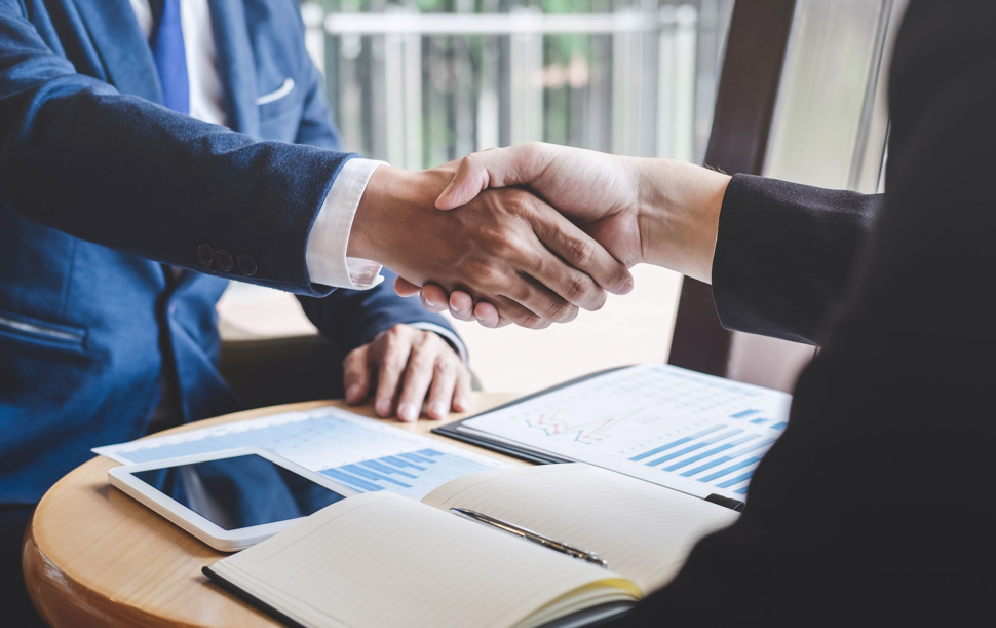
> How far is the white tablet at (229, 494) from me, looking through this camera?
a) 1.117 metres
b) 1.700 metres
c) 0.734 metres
c)
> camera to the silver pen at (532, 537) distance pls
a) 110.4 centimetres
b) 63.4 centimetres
b)
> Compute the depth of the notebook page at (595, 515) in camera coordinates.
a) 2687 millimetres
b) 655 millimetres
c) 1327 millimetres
b)
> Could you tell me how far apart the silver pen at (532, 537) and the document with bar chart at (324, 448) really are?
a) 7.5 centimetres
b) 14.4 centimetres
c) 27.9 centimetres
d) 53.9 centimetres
c)
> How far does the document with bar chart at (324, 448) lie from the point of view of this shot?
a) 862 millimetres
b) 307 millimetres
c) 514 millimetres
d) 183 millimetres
a)
